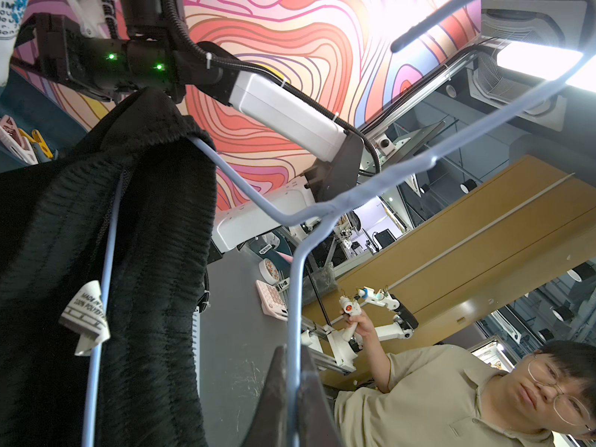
[request] camera distance: pixel <445, 75> less than pixel <170, 139>? True or false?
[reply] False
[request] Pixel <337, 109> — depth, in cm?
[reply] 71.2
[request] So how far away from us is pixel <547, 68> in this picture, in cm?
[reply] 54.6
[request] Please tell me the depth of pixel <464, 300> as seen from the camera. (Unit: cm)
[reply] 209.6
[request] Guess how far pixel <279, 409> is from the lens. (Unit: cm)
[reply] 6.5
[request] How far away does pixel <74, 27> sit from the point where this was shot, in cm?
[reply] 28.9
